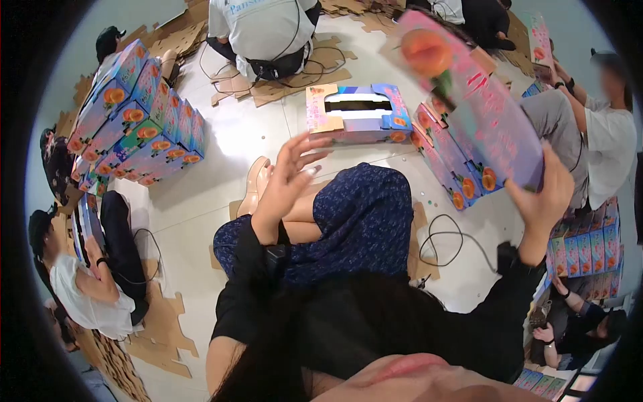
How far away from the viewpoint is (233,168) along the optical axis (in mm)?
767

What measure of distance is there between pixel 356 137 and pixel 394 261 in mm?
484

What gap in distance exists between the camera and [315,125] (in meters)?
0.70

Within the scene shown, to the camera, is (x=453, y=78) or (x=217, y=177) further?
(x=217, y=177)

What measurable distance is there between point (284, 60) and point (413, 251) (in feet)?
3.13

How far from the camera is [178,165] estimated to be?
70.8 cm

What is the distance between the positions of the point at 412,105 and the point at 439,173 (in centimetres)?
36.0

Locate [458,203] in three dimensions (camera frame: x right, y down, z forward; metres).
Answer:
(0.479, 0.019, 0.718)

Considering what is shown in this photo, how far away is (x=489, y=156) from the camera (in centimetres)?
23.4

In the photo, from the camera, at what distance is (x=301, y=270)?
54.3 cm

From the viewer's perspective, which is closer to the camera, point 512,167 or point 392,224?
point 512,167

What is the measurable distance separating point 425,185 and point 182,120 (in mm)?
1027

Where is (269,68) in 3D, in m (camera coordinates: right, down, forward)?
(-0.300, -0.567, 0.727)

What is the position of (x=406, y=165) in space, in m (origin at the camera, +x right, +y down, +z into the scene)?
(0.276, -0.133, 0.790)

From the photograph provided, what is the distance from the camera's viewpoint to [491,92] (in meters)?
0.17

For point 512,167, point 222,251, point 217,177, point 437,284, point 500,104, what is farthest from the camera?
point 217,177

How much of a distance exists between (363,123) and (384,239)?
1.415 ft

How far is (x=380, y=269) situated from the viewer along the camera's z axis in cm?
50.3

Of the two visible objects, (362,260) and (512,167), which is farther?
(362,260)

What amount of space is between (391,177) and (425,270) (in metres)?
0.40

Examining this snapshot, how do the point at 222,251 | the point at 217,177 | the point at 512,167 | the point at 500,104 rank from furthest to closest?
the point at 217,177, the point at 222,251, the point at 512,167, the point at 500,104

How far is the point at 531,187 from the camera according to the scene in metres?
0.21

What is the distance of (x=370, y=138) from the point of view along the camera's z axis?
0.78 meters
